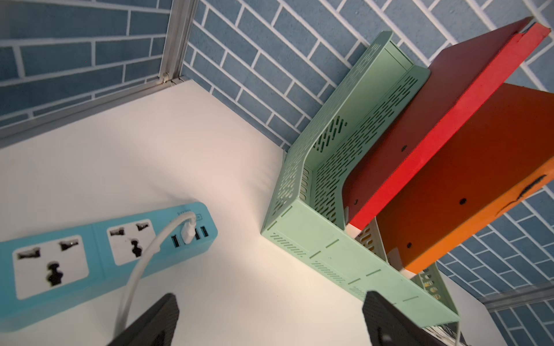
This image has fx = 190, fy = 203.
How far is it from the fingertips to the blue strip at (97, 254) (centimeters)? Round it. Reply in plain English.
The gap between the jaw tips and the blue strip at (97, 254) is about 15 cm.
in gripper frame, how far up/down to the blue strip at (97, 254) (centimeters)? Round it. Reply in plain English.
In the tool frame, the vertical correction needed to align with the blue strip at (97, 254) is 3 cm down.
